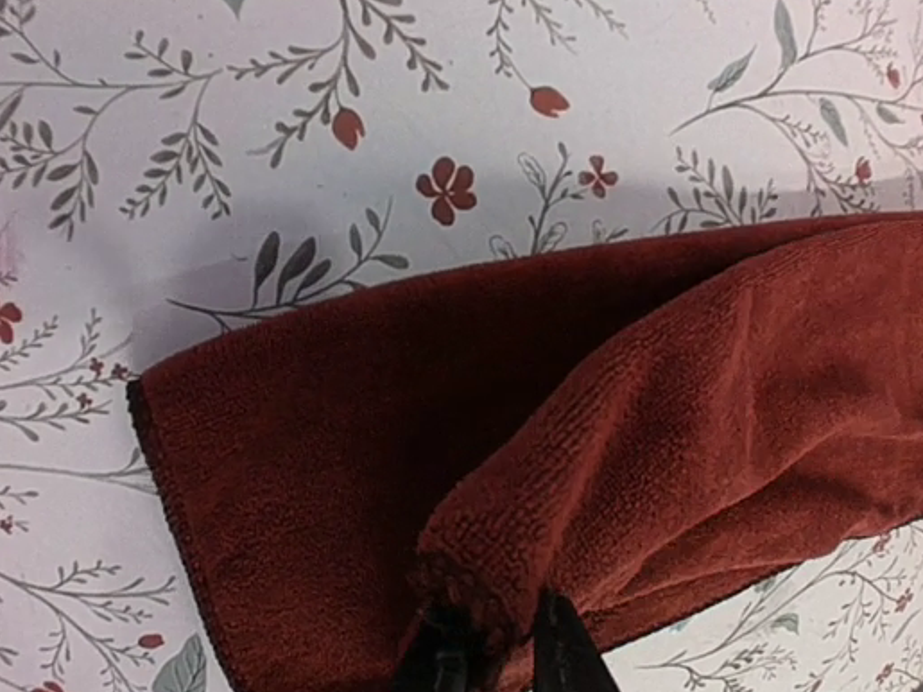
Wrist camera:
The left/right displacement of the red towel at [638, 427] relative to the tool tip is 3 cm right.
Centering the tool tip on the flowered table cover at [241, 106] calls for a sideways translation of 7 cm left.
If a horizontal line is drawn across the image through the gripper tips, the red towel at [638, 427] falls above it.
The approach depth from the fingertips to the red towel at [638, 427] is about 6 cm.
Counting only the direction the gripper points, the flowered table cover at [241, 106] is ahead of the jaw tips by 8 cm.
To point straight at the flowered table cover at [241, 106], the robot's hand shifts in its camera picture up.
